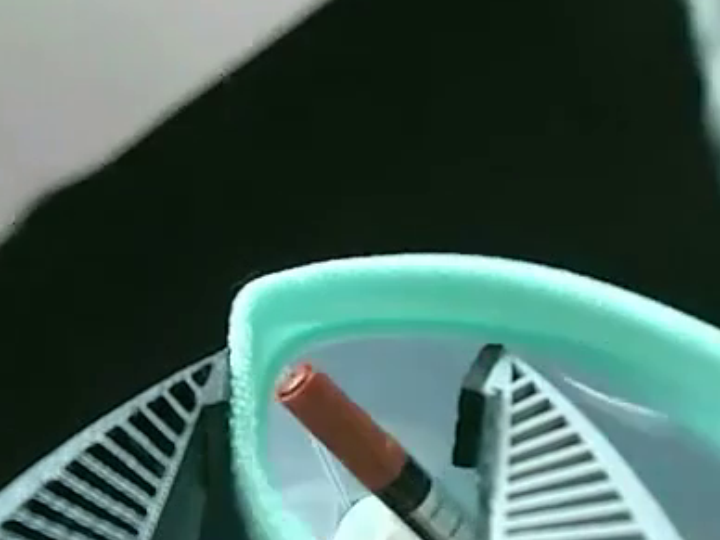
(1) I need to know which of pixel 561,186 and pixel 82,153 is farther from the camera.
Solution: Looks like pixel 82,153.
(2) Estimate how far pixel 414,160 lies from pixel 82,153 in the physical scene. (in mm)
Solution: My estimate is 201 mm.
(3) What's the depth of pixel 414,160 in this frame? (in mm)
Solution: Looks like 396 mm.
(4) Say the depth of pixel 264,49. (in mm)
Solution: That's 464 mm.
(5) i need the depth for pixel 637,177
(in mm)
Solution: Close to 352 mm.
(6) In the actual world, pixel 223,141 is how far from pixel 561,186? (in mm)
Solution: Somewhere around 182 mm.
